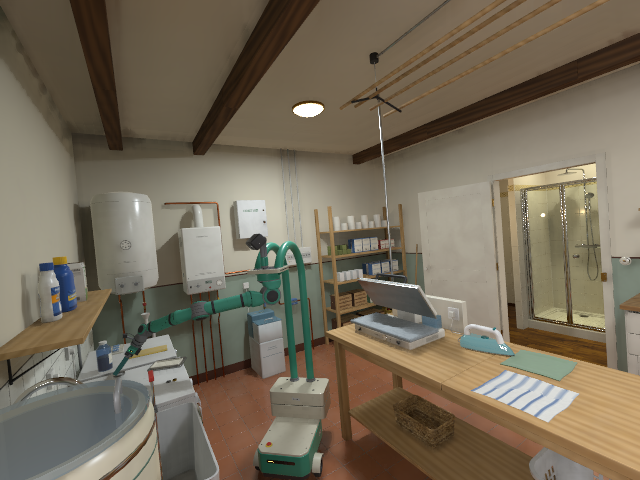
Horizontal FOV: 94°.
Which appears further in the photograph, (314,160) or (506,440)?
(314,160)

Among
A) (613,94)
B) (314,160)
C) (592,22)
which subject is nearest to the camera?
(592,22)

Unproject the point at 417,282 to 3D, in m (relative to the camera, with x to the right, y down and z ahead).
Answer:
(1.494, 0.651, 4.615)

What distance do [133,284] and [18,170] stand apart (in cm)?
150.6

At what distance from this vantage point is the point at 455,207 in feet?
12.424

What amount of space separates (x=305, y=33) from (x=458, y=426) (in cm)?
269.7

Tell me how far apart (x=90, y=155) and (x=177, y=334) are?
2047 millimetres

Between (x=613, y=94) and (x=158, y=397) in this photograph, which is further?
(x=613, y=94)

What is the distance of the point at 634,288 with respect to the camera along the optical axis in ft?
8.524

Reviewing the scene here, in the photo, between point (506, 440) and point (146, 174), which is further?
point (146, 174)

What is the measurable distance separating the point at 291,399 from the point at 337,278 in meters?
2.033

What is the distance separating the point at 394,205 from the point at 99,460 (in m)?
4.778

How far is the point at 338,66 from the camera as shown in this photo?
2133 millimetres

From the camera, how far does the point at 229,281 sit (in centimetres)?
367.2

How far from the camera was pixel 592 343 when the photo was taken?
11.980 feet

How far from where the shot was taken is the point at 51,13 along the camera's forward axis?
1451mm

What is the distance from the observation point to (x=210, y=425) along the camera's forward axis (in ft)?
8.731

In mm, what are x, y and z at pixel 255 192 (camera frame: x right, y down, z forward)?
(-829, -610, 3868)

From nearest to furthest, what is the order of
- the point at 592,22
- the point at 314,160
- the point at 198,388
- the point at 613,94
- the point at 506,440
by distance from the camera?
the point at 592,22 → the point at 506,440 → the point at 613,94 → the point at 198,388 → the point at 314,160

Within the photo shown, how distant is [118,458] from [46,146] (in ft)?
7.467

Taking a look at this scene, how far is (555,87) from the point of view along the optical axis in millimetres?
2439

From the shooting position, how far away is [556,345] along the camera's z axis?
3.679 meters

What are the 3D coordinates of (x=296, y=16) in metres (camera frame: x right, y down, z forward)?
(-0.109, -1.039, 1.399)
